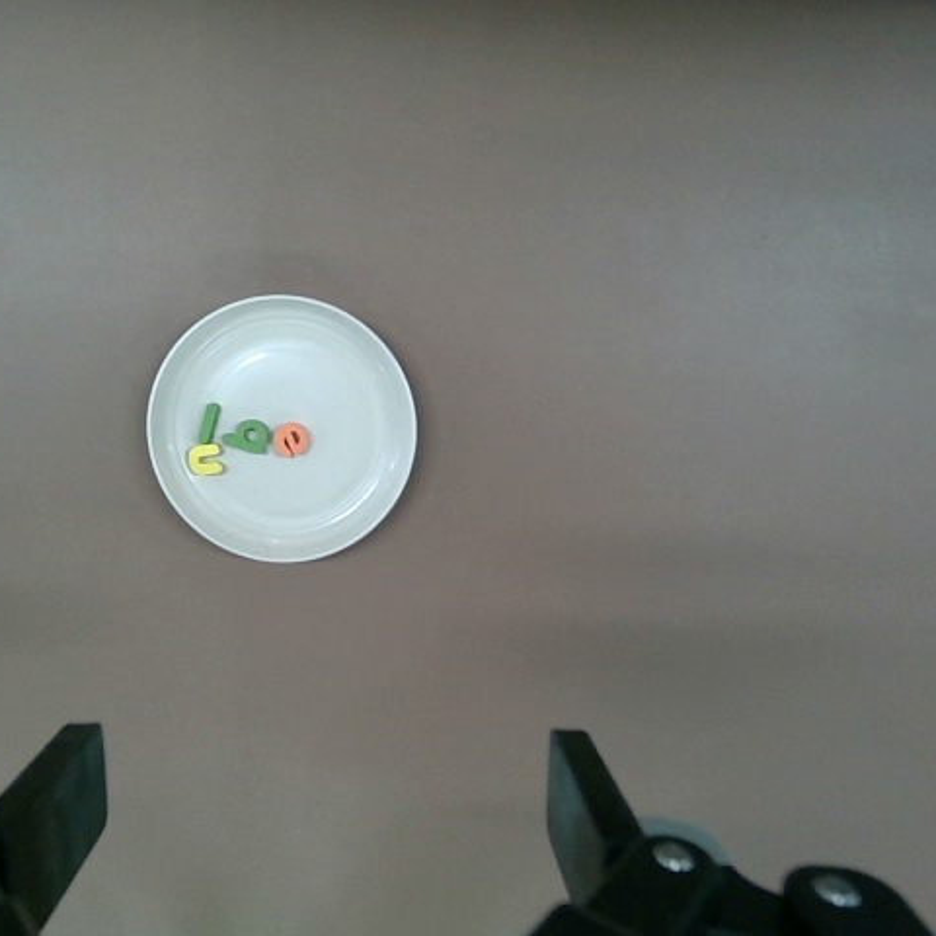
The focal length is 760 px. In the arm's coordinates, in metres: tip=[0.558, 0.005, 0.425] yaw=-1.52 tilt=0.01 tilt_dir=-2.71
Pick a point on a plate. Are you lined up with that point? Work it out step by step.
Plate: at (285, 472)
Going straight down, the gripper lands at: (361, 479)
Gap right in the picture ≈ -0.059 m
Gap up in the picture ≈ 0.006 m
Picture right, in the arm's axes = (cos(yaw), sin(yaw)) = (cos(-1.52), sin(-1.52)) = (0.051, -0.999)
Picture up, in the arm's axes = (-sin(yaw), cos(yaw)) = (0.999, 0.051)
Move = gap right · picture right + gap up · picture up = -0.059 · (0.051, -0.999) + 0.006 · (0.999, 0.051) = (0.003, 0.059) m
New position = tip + move = (0.558, 0.005) + (0.003, 0.059) = (0.561, 0.064) m
Distance to move = √(0.003² + 0.059²) = 0.059 m
Lined up (within 0.02 m)? 0.059 ≥ 0.02, so no
